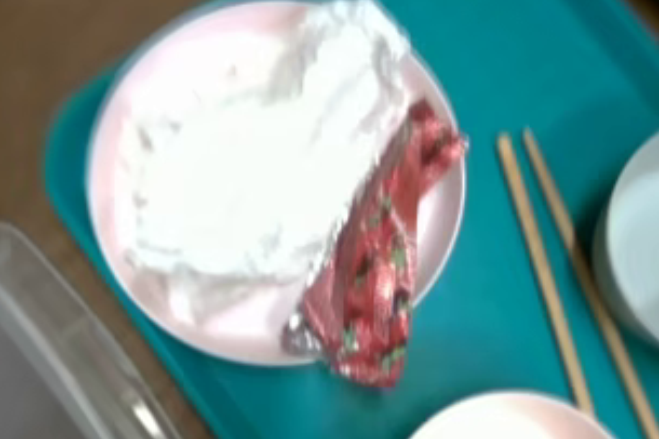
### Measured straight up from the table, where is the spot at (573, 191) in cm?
0.0

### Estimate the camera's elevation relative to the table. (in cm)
36.1

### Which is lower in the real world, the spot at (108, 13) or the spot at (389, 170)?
spot at (108, 13)

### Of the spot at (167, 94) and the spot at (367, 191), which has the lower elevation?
spot at (167, 94)

